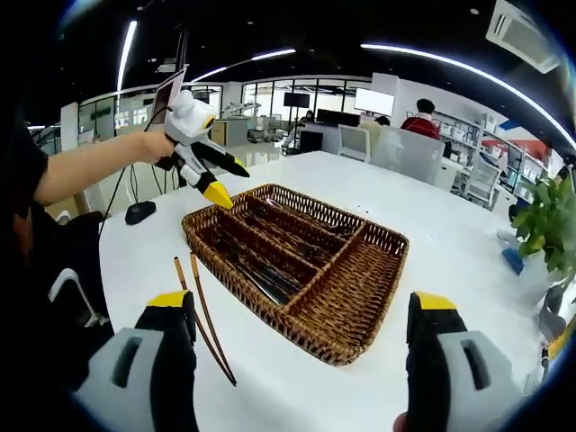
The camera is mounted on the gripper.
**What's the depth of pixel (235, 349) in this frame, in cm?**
17.1 cm

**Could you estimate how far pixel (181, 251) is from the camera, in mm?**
300 mm

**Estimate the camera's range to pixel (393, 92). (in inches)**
143.0 in

